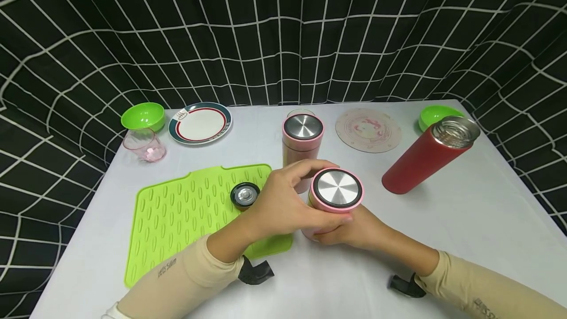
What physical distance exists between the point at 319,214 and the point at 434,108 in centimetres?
51.5

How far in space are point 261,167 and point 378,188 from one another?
28.6 cm

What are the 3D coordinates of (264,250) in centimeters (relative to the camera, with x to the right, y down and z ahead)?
(-2.8, 19.7, 41.2)

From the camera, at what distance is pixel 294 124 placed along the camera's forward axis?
31.8 cm

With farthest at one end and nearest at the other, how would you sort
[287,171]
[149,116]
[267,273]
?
1. [149,116]
2. [267,273]
3. [287,171]

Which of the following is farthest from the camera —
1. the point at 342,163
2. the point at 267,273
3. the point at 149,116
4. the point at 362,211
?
the point at 149,116

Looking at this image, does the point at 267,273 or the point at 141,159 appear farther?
the point at 141,159

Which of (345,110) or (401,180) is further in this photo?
(345,110)

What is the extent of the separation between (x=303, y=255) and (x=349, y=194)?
0.688 ft

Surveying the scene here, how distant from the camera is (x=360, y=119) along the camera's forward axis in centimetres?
60.6

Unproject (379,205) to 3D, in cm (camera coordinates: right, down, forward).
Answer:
(22.6, 11.5, 47.2)

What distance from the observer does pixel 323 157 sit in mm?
549

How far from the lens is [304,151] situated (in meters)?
0.35

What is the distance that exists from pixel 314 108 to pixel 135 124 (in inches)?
19.95

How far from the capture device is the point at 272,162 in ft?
1.79

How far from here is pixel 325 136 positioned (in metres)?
0.59

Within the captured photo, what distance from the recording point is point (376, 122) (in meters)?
0.60

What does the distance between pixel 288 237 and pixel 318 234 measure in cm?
7.8

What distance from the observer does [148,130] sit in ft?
1.76

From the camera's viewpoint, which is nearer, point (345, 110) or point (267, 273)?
point (267, 273)

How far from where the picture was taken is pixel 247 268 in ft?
1.00

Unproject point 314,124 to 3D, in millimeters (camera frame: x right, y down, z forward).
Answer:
(53, -58, 315)

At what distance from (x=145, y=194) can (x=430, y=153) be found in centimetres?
59.4
